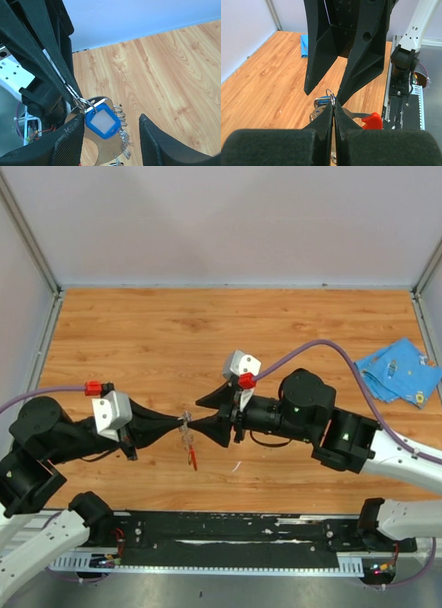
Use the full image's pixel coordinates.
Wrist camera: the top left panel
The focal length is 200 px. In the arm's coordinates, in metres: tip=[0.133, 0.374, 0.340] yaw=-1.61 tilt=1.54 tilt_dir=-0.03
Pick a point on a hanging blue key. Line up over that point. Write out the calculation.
Hanging blue key: at (102, 123)
Where the gripper would land: (111, 119)
Error right in the picture ≈ -0.006 m
Error up in the picture ≈ -0.005 m
Picture right, in the arm's axes = (cos(yaw), sin(yaw)) = (cos(-1.61), sin(-1.61)) = (-0.039, -0.999)
Picture up, in the arm's axes = (-sin(yaw), cos(yaw)) = (0.999, -0.039)
Move = error right × picture right + error up × picture up = -0.006 × (-0.039, -0.999) + (-0.005) × (0.999, -0.039) = (-0.005, 0.006) m
Target = tip + move = (0.133, 0.374) + (-0.005, 0.006) = (0.128, 0.380) m
Length of the move = √((-0.005)² + 0.006²) = 0.008 m
Lined up before the move (within 0.02 m)? 0.008 < 0.02, so yes
